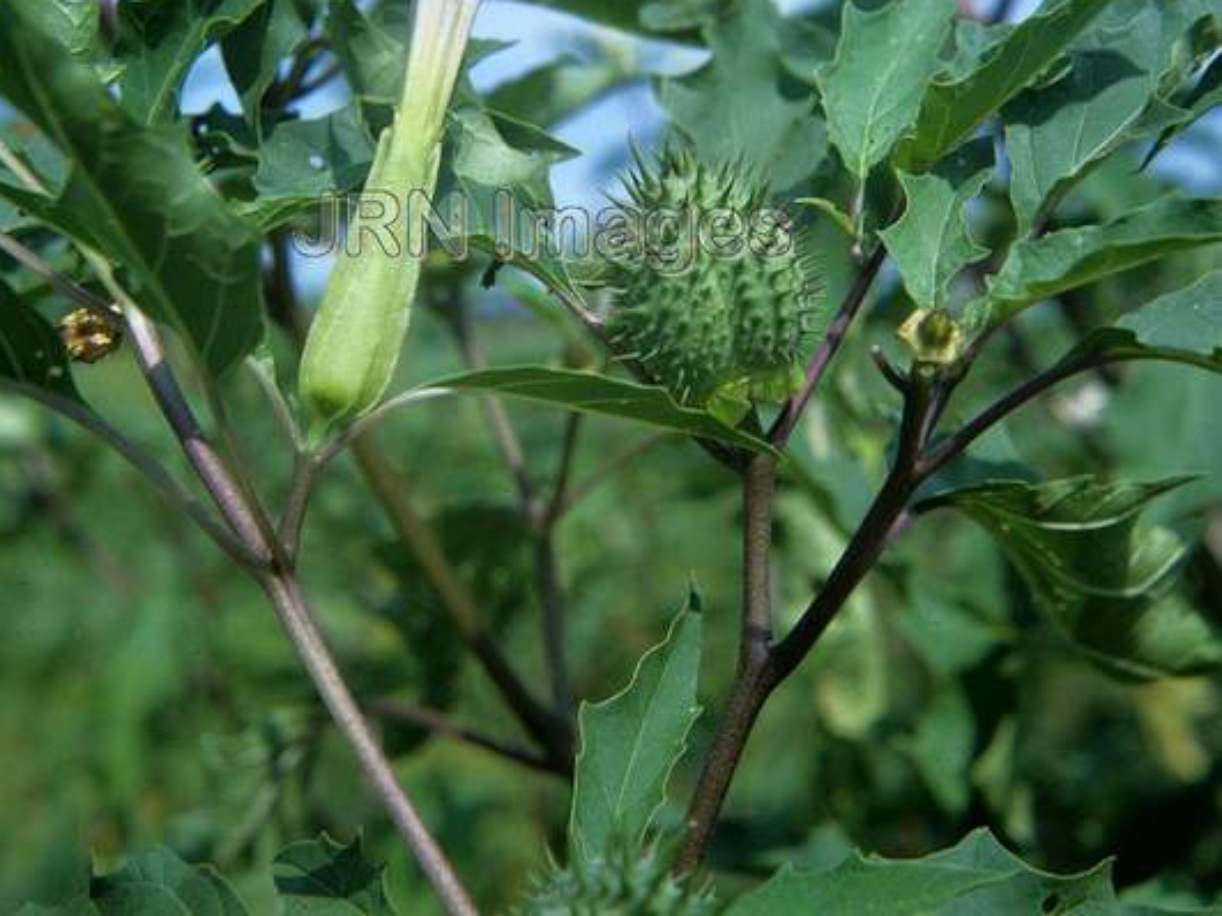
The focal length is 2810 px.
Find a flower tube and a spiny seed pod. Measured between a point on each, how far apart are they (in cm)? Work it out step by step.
Flower tube: pixel (443, 24), depth ≈ 36.6 cm
Spiny seed pod: pixel (709, 281), depth ≈ 38.0 cm
Offset in the image plane ≈ 4.9 cm
Depth offset = 38.0 - 36.6 = 1.4 cm
Straight-line distance = √(offset in the image plane² + depth offset²) = √(4.9² + 1.4²) = 5.1 cm
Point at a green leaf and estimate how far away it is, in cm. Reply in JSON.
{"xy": [116, 164], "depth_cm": 31.7}
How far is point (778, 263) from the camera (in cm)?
38.5
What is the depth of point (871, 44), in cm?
39.7
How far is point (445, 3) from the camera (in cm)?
36.7
